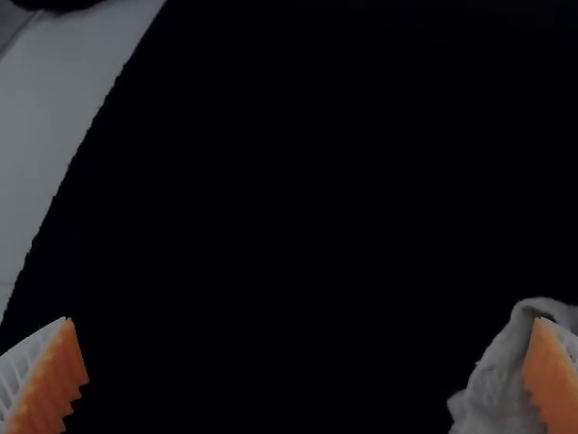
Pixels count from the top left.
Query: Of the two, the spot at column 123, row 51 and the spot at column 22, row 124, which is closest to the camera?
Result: The spot at column 22, row 124 is the nearer one.
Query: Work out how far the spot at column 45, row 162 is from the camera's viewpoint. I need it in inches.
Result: Looks like 17.8 inches.
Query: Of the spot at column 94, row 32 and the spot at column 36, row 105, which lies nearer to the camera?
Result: The spot at column 36, row 105, by the look of it.
